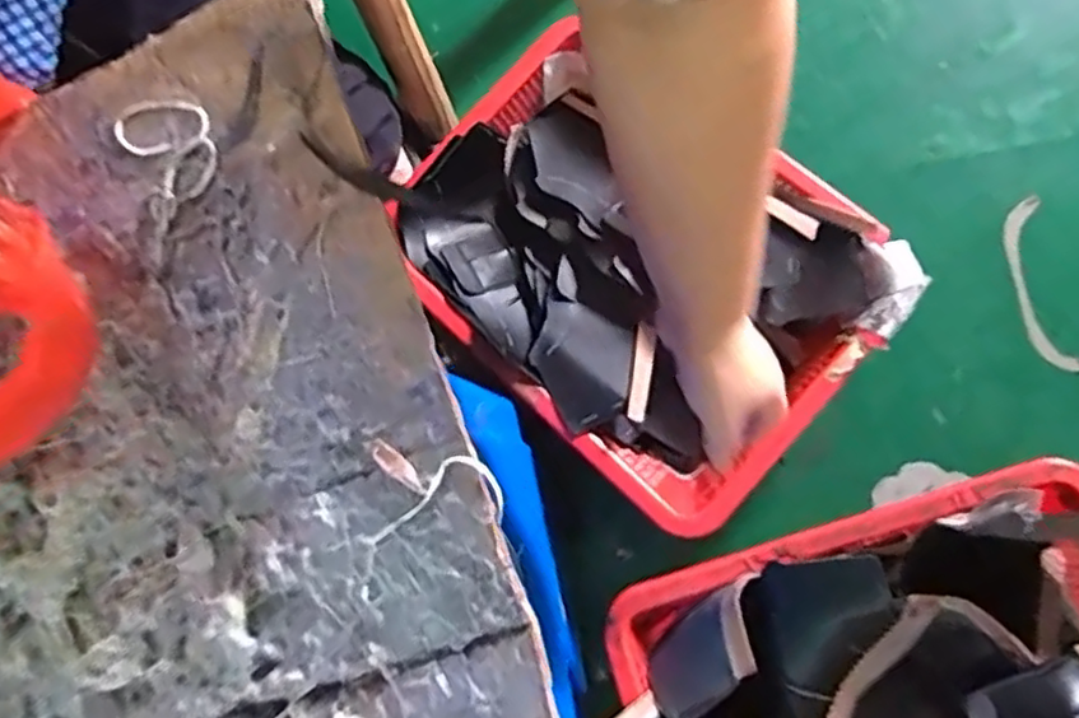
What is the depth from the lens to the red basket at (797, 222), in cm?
71.9
